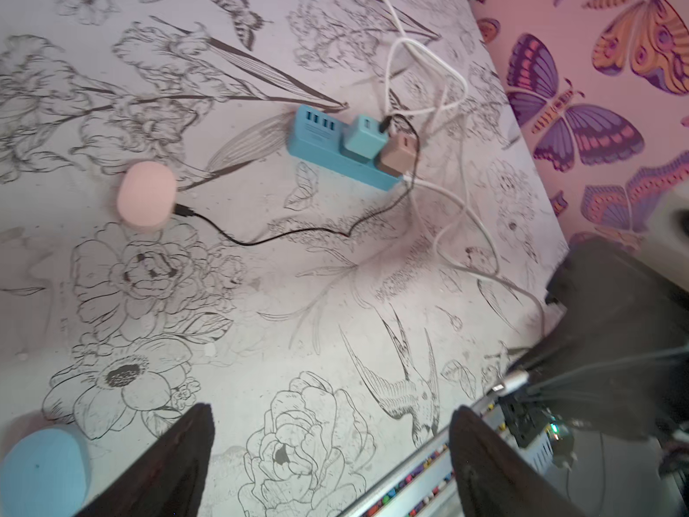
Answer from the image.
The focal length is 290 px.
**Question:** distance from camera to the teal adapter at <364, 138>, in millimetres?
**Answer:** About 333mm.

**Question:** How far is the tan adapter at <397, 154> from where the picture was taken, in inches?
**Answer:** About 14.0in.

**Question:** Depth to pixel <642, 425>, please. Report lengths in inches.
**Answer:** About 6.9in.

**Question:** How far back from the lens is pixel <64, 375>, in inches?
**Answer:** About 8.5in.

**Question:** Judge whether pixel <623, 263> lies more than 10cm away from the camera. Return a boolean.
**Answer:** True

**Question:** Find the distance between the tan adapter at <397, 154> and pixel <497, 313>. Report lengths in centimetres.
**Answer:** About 29.2cm.

